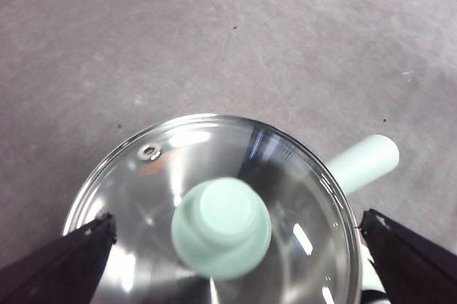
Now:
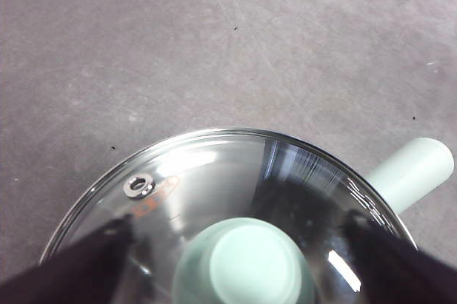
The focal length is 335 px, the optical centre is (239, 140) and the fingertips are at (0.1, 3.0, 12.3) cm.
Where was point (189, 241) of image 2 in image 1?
[184, 196]
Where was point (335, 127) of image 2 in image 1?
[314, 123]
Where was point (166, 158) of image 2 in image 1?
[172, 133]
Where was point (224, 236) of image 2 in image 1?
[212, 185]
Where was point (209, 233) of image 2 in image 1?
[200, 185]
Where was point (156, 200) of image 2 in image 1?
[162, 164]
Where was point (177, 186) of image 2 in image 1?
[178, 155]
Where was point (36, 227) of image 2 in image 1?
[49, 189]
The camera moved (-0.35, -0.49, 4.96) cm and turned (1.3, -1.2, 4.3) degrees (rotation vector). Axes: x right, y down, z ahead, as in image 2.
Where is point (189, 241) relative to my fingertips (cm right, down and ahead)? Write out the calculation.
In image 1: (184, 196)
Lens distortion: small
With the camera's turn undone = (184, 196) rotated by (-1.3, 1.2, -4.3) degrees = (196, 207)
Shift in y = 207 - 241 = -34 px
Pixels from centre = 207 - 140 = 67 px
Depth = (focal length * move down - pixels from centre * move ahead) / shift = (335 * (-0.49) - 67 * 4.96) / (-34) = (-164.15 - 332.32) / (-34) = -496.47 / (-34) = 14.6 cm
Right of the camera = (x - centre x) * depth / focal length = (189 - 239) * 14.6 / 335 = -2.2 cm
Down from the camera = (y - centre y) * depth / focal length = (241 - 140) * 14.6 / 335 = 4.4 cm
From the fingertips = (right, down, depth) - fingertips = (-2.2, 4.4, 14.6) - (0.1, 3.0, 12.3) = (-2.3, 1.4, 2.3) cm
Would closing now pinch that exact spot? no
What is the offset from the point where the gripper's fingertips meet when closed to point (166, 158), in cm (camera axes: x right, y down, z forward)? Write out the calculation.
In image 1: (172, 133)
Lens distortion: small, but there's too little parallax to triangulate reliably
Depth by eye ~ 15.9 cm
Right of the camera = (x - centre x) * depth / focal length = (166 - 239) * 15.9 / 335 = -3.5 cm
Down from the camera = (y - centre y) * depth / focal length = (158 - 140) * 15.9 / 335 = 0.9 cm
From the fingertips = (right, down, depth) - fingertips = (-3.5, 0.9, 15.9) - (0.1, 3.0, 12.3) = (-3.6, -2.1, 3.6) cm
Would closing now pinch that exact spot? no
